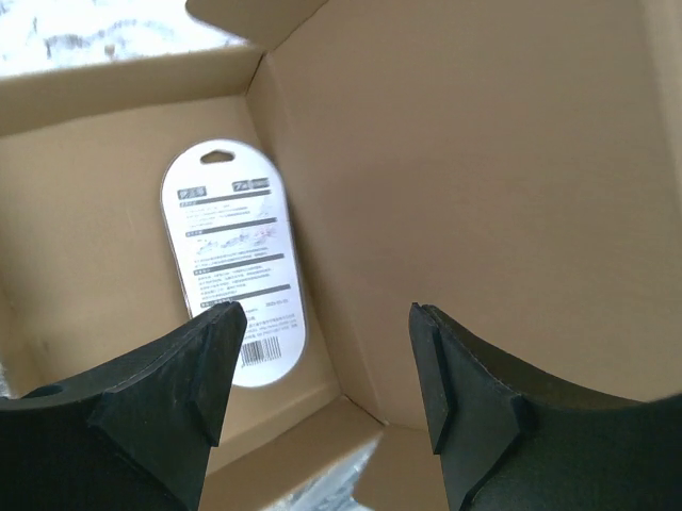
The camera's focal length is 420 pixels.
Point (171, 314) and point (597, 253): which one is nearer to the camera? point (597, 253)
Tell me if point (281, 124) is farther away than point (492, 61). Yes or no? Yes.
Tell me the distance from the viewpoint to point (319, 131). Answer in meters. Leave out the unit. 0.248
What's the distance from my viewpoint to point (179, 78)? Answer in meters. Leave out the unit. 0.271
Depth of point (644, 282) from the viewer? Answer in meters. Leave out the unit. 0.146
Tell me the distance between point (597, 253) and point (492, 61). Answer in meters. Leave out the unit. 0.083
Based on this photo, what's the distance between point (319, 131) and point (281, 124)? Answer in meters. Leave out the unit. 0.042
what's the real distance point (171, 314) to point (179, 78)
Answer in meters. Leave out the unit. 0.158
